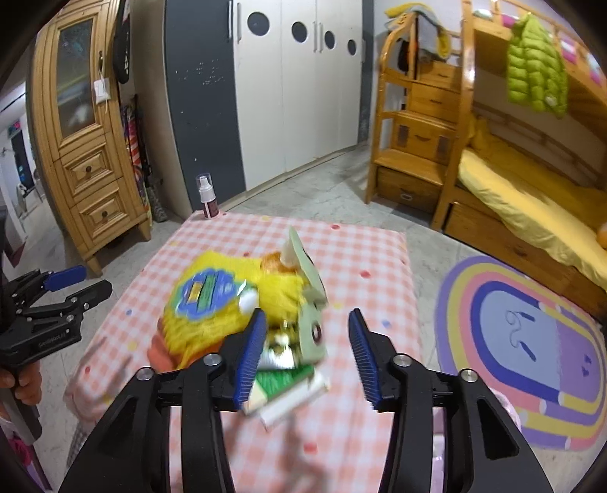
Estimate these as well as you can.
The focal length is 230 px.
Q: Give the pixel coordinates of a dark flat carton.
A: not in this picture
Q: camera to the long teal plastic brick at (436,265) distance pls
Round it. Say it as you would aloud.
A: not in this picture
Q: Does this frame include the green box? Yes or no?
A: yes
